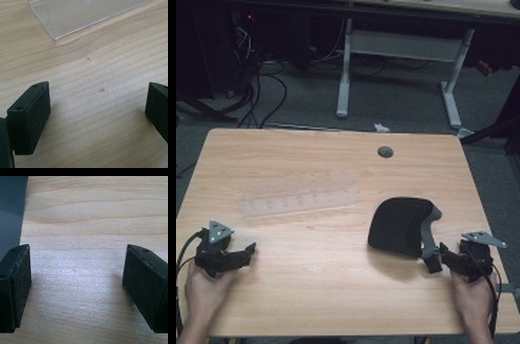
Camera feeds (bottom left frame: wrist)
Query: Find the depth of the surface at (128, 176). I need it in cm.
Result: 15.0
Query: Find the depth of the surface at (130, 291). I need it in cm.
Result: 9.1
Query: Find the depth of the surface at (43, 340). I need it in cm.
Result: 9.2
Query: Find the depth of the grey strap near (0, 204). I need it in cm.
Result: 12.6
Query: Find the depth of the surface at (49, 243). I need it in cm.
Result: 11.6
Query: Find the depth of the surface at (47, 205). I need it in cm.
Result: 13.0
